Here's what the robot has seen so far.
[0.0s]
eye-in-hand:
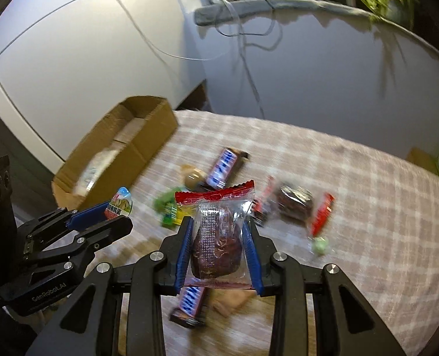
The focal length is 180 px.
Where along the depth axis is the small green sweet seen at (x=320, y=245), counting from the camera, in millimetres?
161

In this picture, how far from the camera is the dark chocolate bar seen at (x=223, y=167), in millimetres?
224

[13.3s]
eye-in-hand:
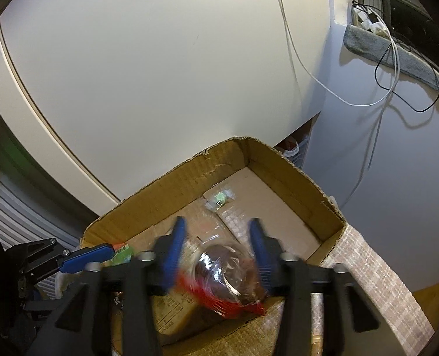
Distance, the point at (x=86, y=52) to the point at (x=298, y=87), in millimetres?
432

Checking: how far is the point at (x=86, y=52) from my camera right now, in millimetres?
112

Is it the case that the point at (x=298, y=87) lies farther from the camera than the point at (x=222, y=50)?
Yes

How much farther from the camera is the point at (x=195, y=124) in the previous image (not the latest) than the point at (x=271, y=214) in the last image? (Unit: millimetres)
100

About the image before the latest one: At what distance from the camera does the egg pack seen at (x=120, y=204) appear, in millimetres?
143

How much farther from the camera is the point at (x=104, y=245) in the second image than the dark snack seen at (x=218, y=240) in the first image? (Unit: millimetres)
28

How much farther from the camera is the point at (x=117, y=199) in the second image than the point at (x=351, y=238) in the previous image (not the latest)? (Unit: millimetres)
104

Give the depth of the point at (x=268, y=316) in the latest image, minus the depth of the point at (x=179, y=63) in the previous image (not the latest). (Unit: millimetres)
-407

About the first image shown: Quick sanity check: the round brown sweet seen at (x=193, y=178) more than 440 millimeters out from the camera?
No

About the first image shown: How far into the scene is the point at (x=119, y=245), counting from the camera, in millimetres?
213

